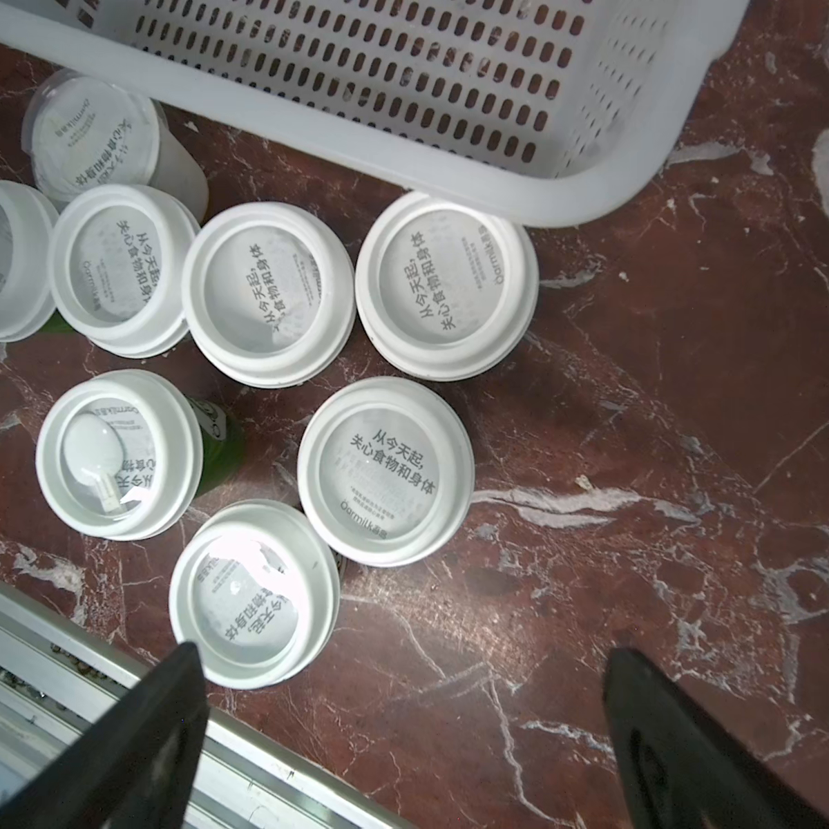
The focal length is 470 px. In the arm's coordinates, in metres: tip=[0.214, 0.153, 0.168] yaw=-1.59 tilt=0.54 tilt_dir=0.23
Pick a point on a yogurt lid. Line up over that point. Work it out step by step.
Yogurt lid: at (447, 263)
Spot straight below the gripper: (449, 526)
Offset right in the picture ≈ 0.003 m
Offset up in the picture ≈ 0.110 m
Picture right, in the arm's axes = (cos(yaw), sin(yaw)) = (cos(-1.59), sin(-1.59)) = (-0.019, -1.000)
Picture up, in the arm's axes = (-sin(yaw), cos(yaw)) = (1.000, -0.019)
Move = offset right · picture right + offset up · picture up = 0.003 · (-0.019, -1.000) + 0.110 · (1.000, -0.019) = (0.110, -0.005) m
New position = tip + move = (0.214, 0.153) + (0.110, -0.005) = (0.324, 0.148) m
Distance to move = √(0.110² + (-0.005)²) = 0.110 m
Lined up before moving (within 0.02 m)? 0.110 ≥ 0.02, so no
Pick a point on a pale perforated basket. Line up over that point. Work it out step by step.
Pale perforated basket: at (517, 108)
Spot straight below the gripper: (449, 526)
Offset right in the picture ≈ 0.036 m
Offset up in the picture ≈ 0.205 m
Picture right, in the arm's axes = (cos(yaw), sin(yaw)) = (cos(-1.59), sin(-1.59)) = (-0.019, -1.000)
Picture up, in the arm's axes = (-sin(yaw), cos(yaw)) = (1.000, -0.019)
Move = offset right · picture right + offset up · picture up = 0.036 · (-0.019, -1.000) + 0.205 · (1.000, -0.019) = (0.204, -0.040) m
New position = tip + move = (0.214, 0.153) + (0.204, -0.040) = (0.418, 0.113) m
Distance to move = √(0.204² + (-0.040)²) = 0.208 m
Lined up before moving (within 0.02 m)? 0.208 ≥ 0.02, so no
